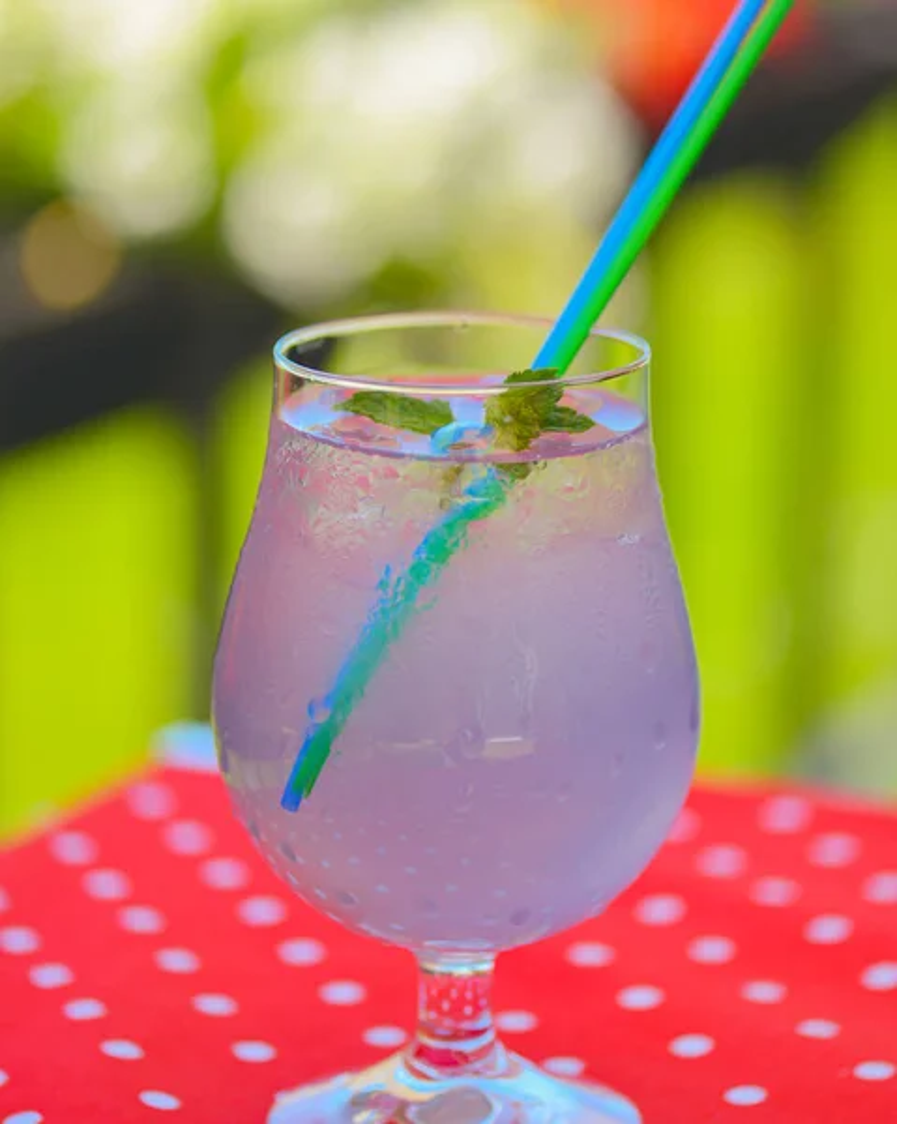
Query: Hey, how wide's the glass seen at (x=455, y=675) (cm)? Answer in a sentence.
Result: The real-world width of the glass seen at (x=455, y=675) is close to 8.5 centimeters.
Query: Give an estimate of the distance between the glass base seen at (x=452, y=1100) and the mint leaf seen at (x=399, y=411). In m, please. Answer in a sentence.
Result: The distance of the glass base seen at (x=452, y=1100) from the mint leaf seen at (x=399, y=411) is about 0.134 meters.
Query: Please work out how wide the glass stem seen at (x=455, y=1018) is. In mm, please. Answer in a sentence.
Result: The glass stem seen at (x=455, y=1018) is approximately 14 millimeters in width.
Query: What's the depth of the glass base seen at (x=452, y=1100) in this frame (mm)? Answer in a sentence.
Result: The z-distance from the camera to the glass base seen at (x=452, y=1100) is 596 millimeters.
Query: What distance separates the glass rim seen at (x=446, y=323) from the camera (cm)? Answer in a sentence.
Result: Looking through the camera, the glass rim seen at (x=446, y=323) is about 62.1 centimeters away.
